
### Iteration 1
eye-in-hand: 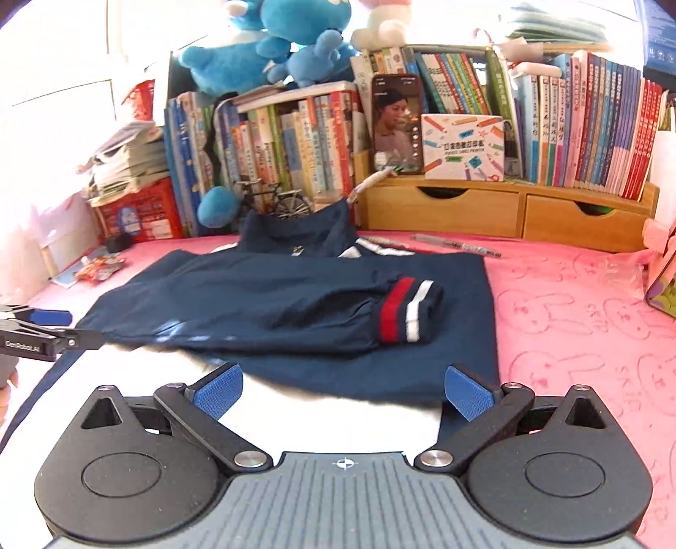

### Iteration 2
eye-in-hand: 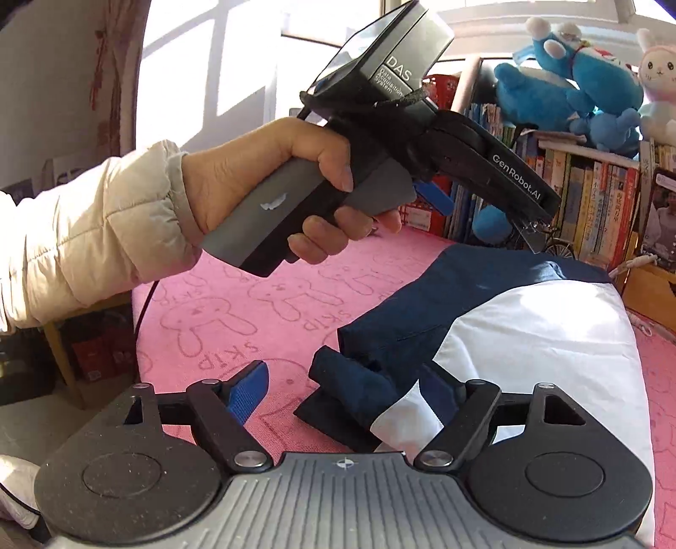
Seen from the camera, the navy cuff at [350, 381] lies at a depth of 0.160 m.
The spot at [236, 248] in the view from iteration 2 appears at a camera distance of 0.170 m.
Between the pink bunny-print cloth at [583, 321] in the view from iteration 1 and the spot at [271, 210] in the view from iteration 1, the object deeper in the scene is the spot at [271, 210] in the view from iteration 1.
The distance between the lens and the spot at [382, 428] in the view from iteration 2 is 0.143 m.
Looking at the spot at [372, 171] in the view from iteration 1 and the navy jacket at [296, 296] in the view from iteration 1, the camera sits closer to the navy jacket at [296, 296] in the view from iteration 1.
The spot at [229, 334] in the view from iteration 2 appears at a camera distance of 0.255 m.
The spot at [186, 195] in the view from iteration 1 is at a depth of 0.541 m.
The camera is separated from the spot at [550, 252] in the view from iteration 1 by 0.375 m.
